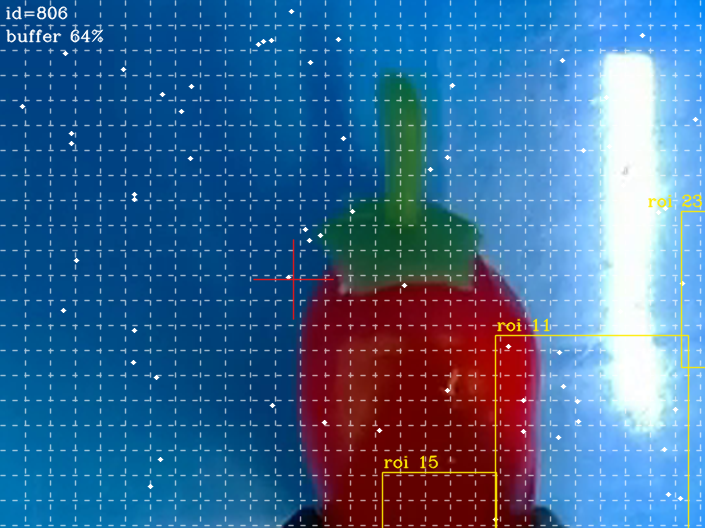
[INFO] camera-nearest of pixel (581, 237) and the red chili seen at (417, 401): The red chili seen at (417, 401).
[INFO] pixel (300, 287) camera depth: 139 millimetres.
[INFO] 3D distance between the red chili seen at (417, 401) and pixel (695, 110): 59 millimetres.
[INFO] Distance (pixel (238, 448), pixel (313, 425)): 30 millimetres.
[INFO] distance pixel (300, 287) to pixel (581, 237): 40 millimetres.
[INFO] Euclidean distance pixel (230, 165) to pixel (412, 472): 46 millimetres.
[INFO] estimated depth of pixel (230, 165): 133 millimetres.
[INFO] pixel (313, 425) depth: 119 millimetres.
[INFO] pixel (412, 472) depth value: 114 millimetres.
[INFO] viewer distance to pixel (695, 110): 138 millimetres.
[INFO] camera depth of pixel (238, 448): 146 millimetres.
